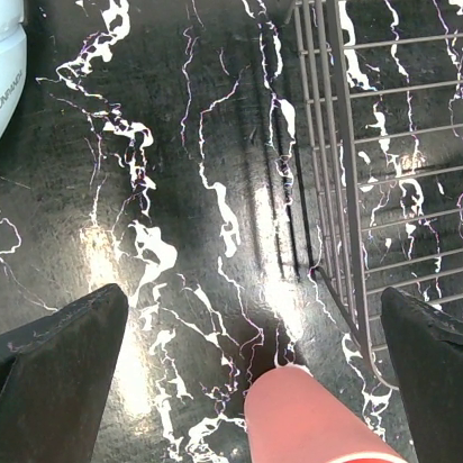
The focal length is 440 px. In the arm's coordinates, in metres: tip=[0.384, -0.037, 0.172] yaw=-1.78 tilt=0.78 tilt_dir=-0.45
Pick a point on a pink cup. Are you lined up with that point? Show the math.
Pink cup: at (316, 455)
Going straight down, the gripper lands at: (205, 238)
Gap right in the image ≈ 0.041 m
Gap up in the image ≈ -0.093 m
Image right, in the arm's axes = (cos(yaw), sin(yaw)) = (cos(-1.78), sin(-1.78)) = (-0.208, -0.978)
Image up, in the arm's axes = (-sin(yaw), cos(yaw)) = (0.978, -0.208)
Move = gap right × image right + gap up × image up = 0.041 × (-0.208, -0.978) + (-0.093) × (0.978, -0.208) = (-0.099, -0.021) m
Target = tip + move = (0.384, -0.037) + (-0.099, -0.021) = (0.285, -0.058) m
Distance to move = √((-0.099)² + (-0.021)²) = 0.101 m
Lined up (within 0.02 m)? 0.101 ≥ 0.02, so no
